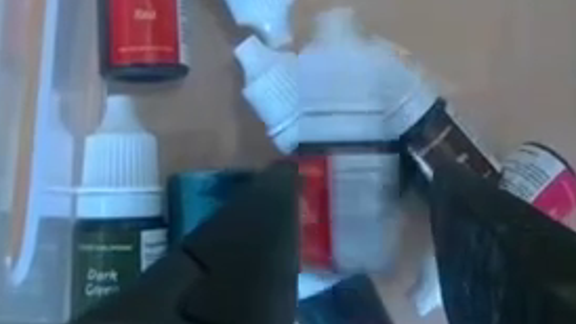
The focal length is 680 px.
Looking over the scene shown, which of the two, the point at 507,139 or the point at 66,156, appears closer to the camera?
the point at 66,156

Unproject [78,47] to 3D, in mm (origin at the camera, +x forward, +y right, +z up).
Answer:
(151, -47, 26)

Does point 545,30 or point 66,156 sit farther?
point 545,30

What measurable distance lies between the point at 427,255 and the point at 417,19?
0.059 m

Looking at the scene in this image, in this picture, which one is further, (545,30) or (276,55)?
(545,30)

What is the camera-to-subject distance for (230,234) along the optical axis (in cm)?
8.1

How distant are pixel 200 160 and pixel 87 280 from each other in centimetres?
3.8

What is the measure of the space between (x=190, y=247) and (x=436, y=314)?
0.106 m

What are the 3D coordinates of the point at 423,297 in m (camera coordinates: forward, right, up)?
(0.158, 0.031, -0.030)

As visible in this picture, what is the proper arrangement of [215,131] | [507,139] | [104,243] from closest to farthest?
[104,243] < [215,131] < [507,139]

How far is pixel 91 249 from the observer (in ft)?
0.432

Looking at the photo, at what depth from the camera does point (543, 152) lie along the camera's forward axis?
16.2 cm

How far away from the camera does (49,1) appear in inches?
5.91

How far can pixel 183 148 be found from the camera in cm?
15.5

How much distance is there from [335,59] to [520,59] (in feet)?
0.206

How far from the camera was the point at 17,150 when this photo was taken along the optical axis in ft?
0.481

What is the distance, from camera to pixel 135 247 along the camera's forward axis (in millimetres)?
133

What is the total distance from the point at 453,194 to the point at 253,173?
58mm

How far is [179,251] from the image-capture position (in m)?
0.077

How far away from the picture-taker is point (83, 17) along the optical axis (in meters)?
0.152

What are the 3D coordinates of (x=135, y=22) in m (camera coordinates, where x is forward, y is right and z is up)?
(0.135, -0.031, 0.028)

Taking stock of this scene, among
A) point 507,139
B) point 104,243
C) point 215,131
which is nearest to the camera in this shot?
point 104,243
